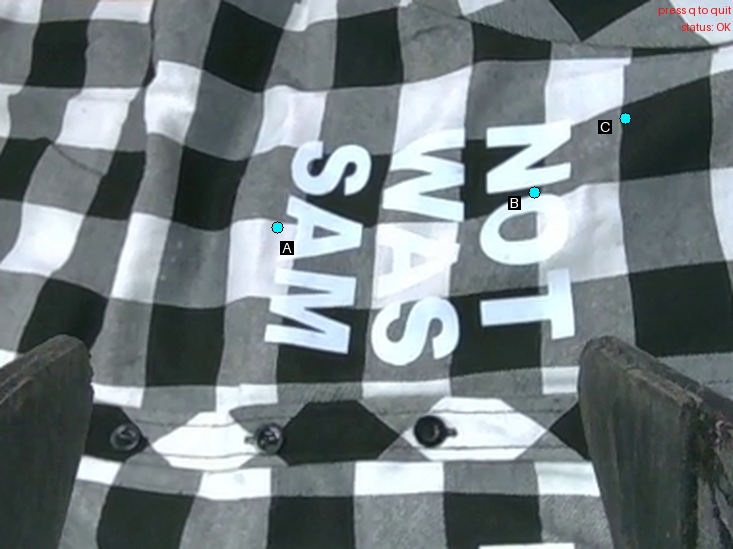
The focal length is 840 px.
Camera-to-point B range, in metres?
Close to 0.356 m.

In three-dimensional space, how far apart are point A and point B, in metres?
About 0.114 m.

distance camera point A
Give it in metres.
I'd say 0.378 m.

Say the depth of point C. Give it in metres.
Depth: 0.343 m.

